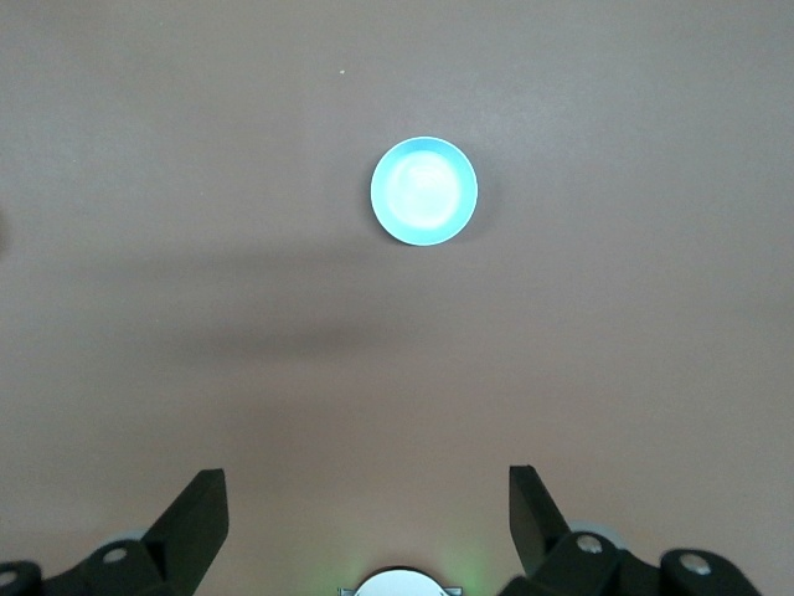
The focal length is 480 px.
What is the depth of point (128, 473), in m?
0.689
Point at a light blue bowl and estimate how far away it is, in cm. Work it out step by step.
Location: (423, 179)
Edges: (424, 137), (424, 245)
Size in the image = 245 - 137 = 108 px
Actual size ≈ 12.2 cm
Distance = focal length * actual size / size in the image = 480 * 12.2 / 108 = 54.2 cm
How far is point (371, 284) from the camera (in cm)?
61.0
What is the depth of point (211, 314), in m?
0.626
